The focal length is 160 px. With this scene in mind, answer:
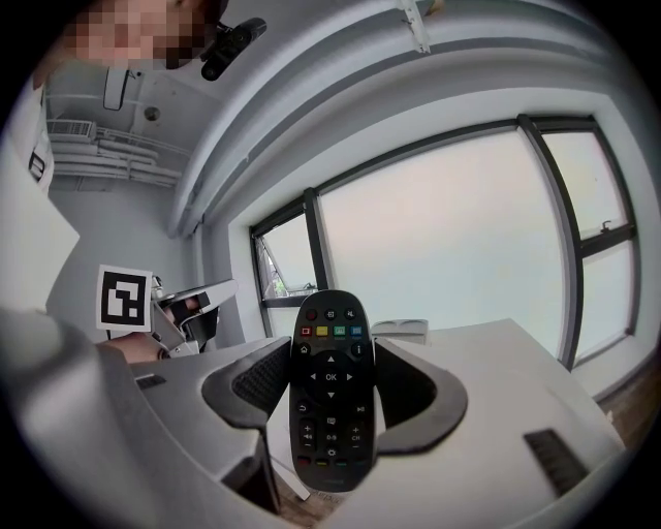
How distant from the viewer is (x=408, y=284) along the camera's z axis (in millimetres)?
898

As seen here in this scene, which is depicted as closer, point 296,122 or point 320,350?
point 320,350

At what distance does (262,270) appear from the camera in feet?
5.48

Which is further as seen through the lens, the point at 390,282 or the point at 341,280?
the point at 341,280

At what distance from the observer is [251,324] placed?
1.44 meters

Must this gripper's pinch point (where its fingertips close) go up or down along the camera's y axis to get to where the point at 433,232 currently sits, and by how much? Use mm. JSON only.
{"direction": "up", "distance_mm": 228}

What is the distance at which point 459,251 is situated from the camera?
739 mm

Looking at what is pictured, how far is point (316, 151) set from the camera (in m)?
0.82

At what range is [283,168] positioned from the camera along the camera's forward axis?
974 mm

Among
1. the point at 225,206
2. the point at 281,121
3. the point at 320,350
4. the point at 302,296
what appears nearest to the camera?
the point at 320,350

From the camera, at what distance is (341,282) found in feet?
3.77

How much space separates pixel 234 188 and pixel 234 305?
1143 mm

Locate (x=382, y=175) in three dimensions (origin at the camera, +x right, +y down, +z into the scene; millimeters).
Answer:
(342, -598, 956)

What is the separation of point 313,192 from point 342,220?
33.9 centimetres

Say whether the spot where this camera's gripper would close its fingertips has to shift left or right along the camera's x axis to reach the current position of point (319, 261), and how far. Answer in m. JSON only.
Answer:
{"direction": "left", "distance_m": 0.088}

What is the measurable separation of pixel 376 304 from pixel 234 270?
4.484 ft

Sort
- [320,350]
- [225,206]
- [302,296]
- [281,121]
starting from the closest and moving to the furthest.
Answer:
1. [320,350]
2. [281,121]
3. [302,296]
4. [225,206]

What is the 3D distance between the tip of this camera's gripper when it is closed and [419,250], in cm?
92.7

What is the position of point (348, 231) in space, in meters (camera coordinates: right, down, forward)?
(0.116, -0.222, 1.107)

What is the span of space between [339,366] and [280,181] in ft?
3.82

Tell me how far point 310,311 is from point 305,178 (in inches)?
44.72

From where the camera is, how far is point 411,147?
2.593ft

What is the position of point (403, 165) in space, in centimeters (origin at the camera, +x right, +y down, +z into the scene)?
(46.6, -63.9, 88.0)

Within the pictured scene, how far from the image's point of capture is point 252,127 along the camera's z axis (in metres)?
0.68

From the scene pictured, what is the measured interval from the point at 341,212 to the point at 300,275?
857mm

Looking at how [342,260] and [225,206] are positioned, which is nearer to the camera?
[342,260]

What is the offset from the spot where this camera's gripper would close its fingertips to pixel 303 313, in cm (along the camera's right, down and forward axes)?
(-1.4, -1.6, 0.3)
